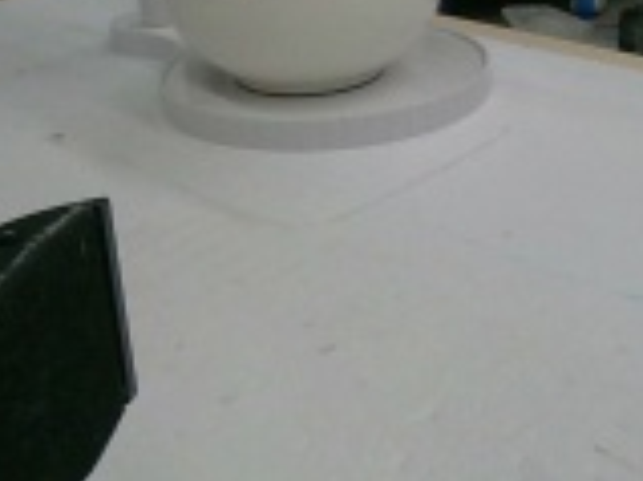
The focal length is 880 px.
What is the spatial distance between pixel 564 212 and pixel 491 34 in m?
0.298

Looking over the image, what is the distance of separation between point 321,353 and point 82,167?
7.15 inches

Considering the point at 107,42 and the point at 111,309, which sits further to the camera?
the point at 107,42

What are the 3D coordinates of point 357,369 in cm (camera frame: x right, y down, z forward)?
(1.1, 3.6, 25.0)

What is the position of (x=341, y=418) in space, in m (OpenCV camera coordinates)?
(0.006, 0.046, 0.233)

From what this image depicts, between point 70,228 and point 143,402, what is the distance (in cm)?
17.2

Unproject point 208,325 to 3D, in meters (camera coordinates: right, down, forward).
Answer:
(-0.033, 0.026, 0.279)

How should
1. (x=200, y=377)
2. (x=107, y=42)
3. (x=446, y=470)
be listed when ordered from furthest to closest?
1. (x=107, y=42)
2. (x=200, y=377)
3. (x=446, y=470)

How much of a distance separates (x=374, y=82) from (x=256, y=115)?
0.203ft

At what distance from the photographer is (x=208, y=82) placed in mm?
445

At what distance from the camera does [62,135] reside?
434mm

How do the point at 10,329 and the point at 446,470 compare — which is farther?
the point at 446,470

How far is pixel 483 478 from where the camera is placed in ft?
0.684

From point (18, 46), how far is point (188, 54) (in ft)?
0.499

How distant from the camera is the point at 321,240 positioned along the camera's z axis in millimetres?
318

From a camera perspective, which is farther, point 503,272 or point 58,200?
point 58,200

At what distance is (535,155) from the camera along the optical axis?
0.367m

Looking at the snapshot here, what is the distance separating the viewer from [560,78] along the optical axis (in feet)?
1.477

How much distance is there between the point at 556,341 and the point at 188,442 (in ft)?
0.344

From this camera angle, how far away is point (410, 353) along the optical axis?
10.03 inches

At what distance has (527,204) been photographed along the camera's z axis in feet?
1.076

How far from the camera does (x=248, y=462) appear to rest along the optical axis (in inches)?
8.78

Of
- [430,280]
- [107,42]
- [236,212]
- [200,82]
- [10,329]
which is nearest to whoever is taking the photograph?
[10,329]
